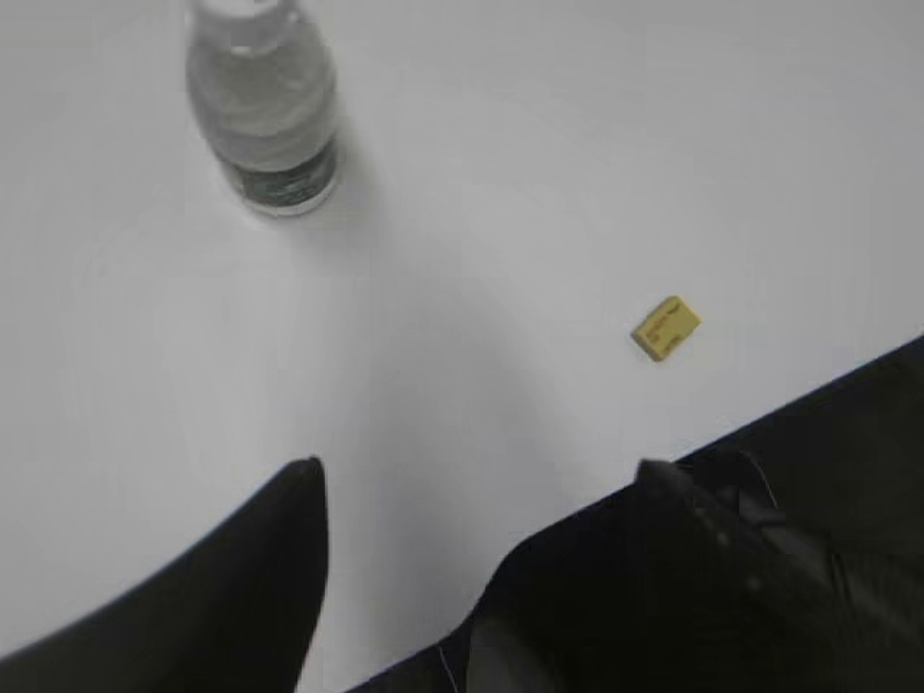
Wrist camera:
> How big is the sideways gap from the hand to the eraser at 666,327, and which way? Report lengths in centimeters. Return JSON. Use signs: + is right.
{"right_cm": 10.6}
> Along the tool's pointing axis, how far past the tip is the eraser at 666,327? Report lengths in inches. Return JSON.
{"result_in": 10.3}
